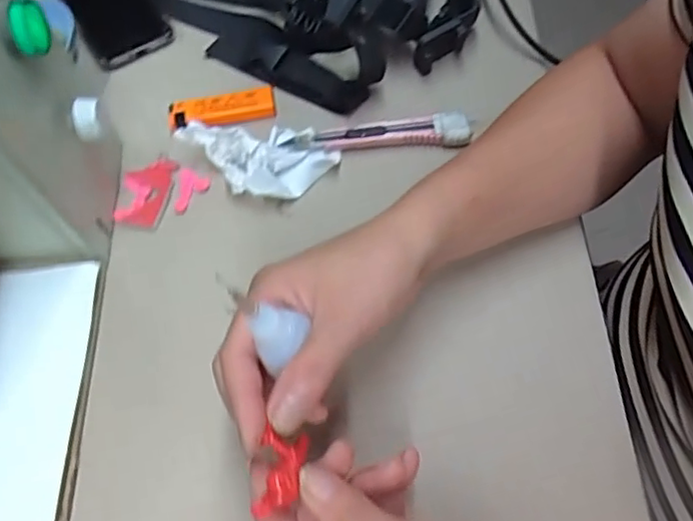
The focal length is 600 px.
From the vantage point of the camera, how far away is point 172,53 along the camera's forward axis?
50.2 cm

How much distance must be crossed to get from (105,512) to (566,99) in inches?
14.14

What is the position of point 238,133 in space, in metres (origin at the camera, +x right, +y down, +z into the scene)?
(-0.079, -0.093, 0.437)

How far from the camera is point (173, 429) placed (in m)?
0.358

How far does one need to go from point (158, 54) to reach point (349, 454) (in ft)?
1.238

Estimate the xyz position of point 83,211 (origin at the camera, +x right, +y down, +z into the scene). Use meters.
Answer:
(-0.170, -0.031, 0.385)

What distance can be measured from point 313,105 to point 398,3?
0.316ft

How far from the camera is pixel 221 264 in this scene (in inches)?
16.07

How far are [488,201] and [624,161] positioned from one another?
11.2cm

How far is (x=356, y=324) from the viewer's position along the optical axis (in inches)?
11.25

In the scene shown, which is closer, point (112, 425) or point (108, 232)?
point (112, 425)

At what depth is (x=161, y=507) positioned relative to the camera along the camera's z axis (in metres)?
0.330

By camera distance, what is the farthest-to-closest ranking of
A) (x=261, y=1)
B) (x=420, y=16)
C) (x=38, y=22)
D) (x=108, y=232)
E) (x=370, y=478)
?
1. (x=261, y=1)
2. (x=420, y=16)
3. (x=108, y=232)
4. (x=38, y=22)
5. (x=370, y=478)

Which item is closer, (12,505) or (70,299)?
(12,505)

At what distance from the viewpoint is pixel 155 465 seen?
34.4cm

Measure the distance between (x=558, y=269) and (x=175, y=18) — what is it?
37.7 cm

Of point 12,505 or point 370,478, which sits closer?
point 370,478

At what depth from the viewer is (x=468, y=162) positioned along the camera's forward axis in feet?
1.143

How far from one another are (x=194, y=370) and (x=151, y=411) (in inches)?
1.38

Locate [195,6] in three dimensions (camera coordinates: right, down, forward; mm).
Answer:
(-131, -221, 519)

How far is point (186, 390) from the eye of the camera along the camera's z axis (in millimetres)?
371

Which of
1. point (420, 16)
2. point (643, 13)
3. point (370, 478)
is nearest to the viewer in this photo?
point (370, 478)

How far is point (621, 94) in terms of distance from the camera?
369 mm
